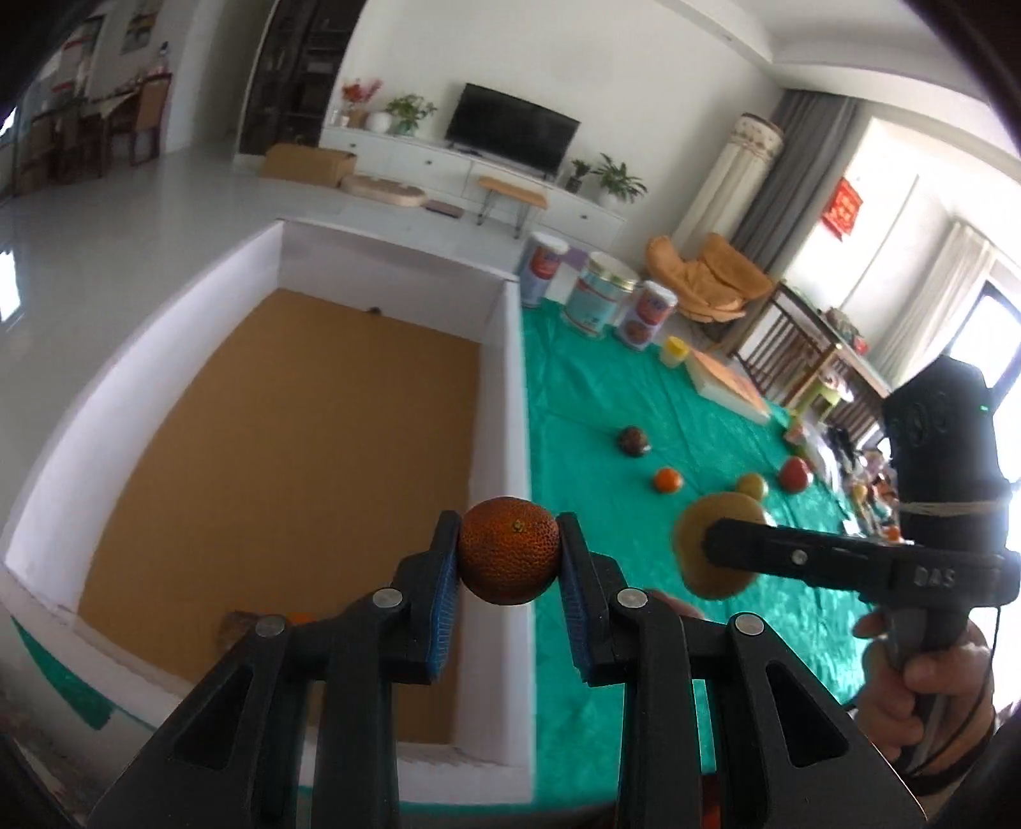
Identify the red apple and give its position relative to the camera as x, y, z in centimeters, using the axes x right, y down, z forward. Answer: [51.5, 9.7, 55.7]
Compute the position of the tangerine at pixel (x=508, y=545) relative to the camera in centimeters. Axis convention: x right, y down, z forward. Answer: [0.1, 3.3, 10.3]
